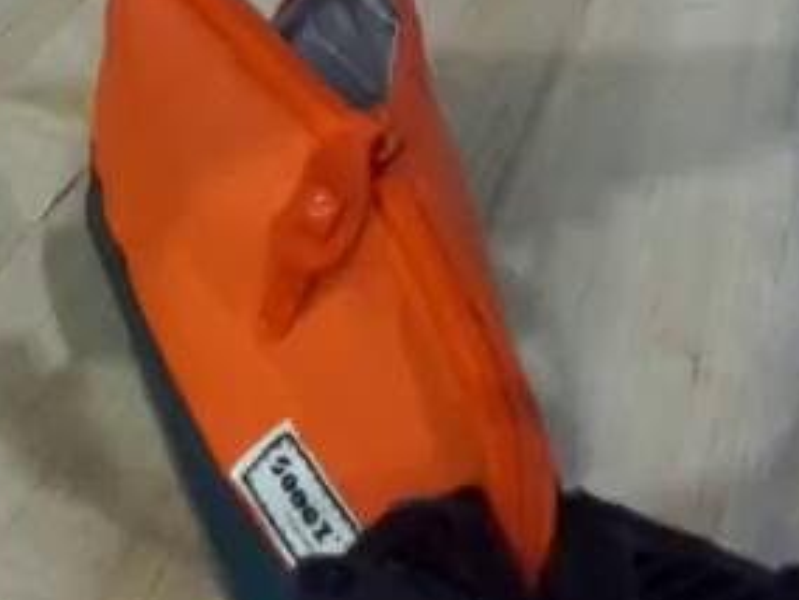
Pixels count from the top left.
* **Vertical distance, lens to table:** 23.6cm.
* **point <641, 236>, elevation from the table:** 0.0cm.
